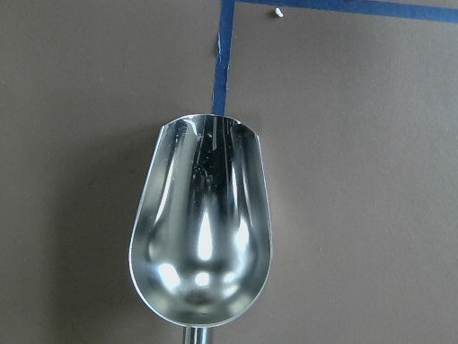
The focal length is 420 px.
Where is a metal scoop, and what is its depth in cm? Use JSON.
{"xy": [199, 252], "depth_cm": 29.6}
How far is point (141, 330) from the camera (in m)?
0.33
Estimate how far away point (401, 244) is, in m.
0.33
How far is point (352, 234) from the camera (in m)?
0.33
